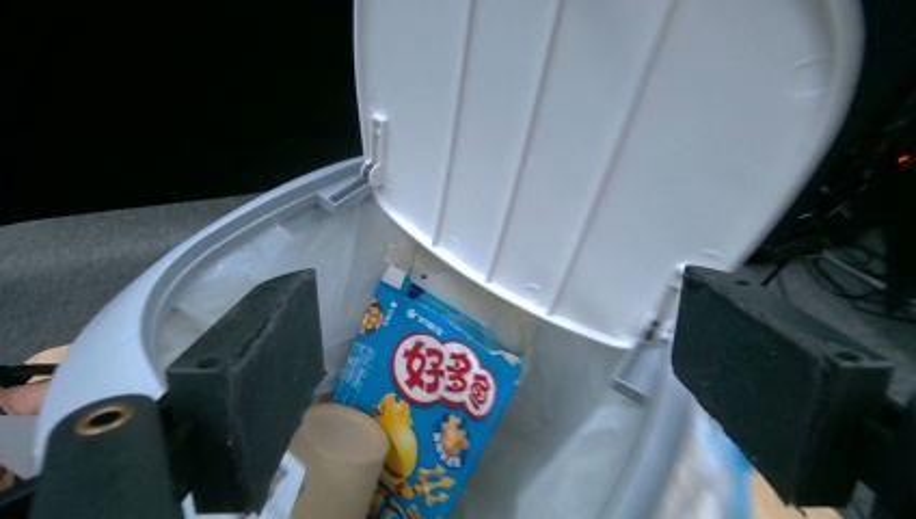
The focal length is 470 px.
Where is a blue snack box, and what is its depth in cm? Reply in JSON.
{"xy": [437, 422], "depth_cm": 27.1}
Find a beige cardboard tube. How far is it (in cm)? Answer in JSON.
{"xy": [340, 463], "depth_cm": 25.6}
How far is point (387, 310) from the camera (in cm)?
28.4
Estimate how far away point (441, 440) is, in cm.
27.0
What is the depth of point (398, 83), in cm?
19.8
